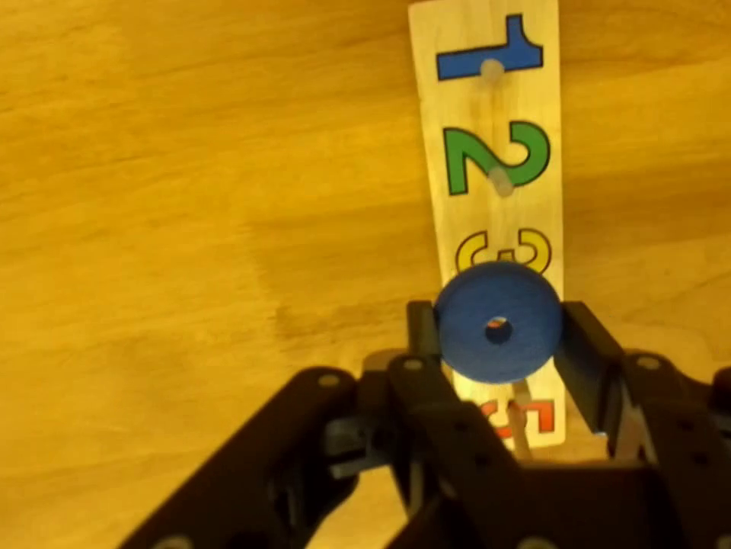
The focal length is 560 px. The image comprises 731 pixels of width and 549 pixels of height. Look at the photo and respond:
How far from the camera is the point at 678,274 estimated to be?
246 mm

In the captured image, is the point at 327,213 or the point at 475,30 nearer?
the point at 475,30

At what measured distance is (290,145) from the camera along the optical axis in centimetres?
23.4

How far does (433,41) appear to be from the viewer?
8.23 inches

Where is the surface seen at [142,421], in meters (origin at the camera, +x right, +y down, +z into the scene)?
(-0.118, 0.078, 0.306)

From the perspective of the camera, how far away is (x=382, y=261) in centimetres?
25.5

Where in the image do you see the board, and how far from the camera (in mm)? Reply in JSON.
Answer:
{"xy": [474, 103], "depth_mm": 218}

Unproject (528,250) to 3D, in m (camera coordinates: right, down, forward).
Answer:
(0.072, -0.011, 0.243)

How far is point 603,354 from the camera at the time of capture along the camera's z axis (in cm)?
13.2

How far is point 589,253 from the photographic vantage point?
245 mm

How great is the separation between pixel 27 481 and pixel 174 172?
0.707ft

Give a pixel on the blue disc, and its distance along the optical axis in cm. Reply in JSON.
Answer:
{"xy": [500, 356], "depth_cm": 15.9}

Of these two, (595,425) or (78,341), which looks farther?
(78,341)

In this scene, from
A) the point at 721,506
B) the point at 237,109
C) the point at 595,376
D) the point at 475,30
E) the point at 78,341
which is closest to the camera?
the point at 721,506

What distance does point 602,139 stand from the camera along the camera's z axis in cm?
22.3

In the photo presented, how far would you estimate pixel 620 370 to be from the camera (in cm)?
12.6

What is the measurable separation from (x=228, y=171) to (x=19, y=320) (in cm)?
13.5

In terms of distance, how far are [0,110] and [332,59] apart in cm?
13.8

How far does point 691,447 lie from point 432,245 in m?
0.17
